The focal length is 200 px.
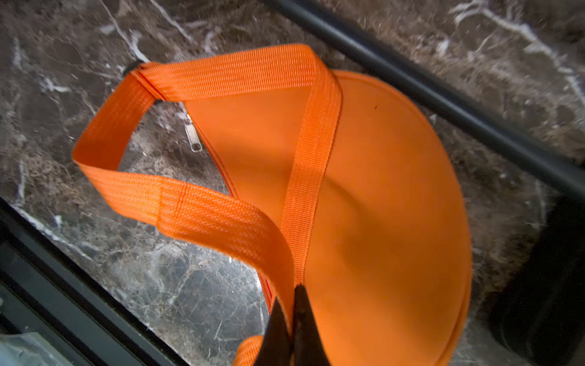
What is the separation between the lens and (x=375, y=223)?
15.0 cm

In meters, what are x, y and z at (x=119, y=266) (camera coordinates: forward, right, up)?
(0.187, -0.157, -0.072)

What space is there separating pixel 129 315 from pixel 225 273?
0.097 metres

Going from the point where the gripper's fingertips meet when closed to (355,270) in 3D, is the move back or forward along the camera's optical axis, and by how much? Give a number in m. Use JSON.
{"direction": "forward", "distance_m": 0.054}

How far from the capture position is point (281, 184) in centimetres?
15.8

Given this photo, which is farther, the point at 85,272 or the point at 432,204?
the point at 85,272

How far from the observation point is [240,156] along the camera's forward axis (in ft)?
0.536

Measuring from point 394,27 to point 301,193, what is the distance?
163 millimetres

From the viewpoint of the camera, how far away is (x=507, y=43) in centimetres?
17.8

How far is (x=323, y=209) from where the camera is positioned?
15.3 centimetres

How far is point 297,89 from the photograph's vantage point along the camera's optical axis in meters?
0.158

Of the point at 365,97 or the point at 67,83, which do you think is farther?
the point at 67,83

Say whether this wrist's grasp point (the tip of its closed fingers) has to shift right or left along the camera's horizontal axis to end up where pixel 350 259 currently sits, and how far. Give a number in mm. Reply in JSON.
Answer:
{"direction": "right", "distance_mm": 42}

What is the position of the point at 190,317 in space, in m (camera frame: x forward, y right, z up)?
(0.182, -0.090, -0.112)

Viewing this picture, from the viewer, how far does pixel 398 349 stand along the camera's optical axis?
0.476ft

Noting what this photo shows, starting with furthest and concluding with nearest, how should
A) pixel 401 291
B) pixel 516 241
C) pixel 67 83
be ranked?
pixel 67 83, pixel 516 241, pixel 401 291

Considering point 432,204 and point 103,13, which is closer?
point 432,204

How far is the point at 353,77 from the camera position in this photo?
6.00 inches

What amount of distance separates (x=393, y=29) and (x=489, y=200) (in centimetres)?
16.1

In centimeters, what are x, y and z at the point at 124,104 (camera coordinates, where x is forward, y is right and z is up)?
(16.2, -13.3, 5.7)

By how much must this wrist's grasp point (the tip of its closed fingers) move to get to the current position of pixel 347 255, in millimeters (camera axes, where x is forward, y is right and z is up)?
(55, 40, 1)

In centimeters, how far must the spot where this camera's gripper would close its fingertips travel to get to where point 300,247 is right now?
5.6

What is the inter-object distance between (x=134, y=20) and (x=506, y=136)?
325mm

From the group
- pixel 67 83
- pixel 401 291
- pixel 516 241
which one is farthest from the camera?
pixel 67 83

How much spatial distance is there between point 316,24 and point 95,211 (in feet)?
0.809

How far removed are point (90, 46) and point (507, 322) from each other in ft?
1.388

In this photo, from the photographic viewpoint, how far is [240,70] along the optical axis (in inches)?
6.14
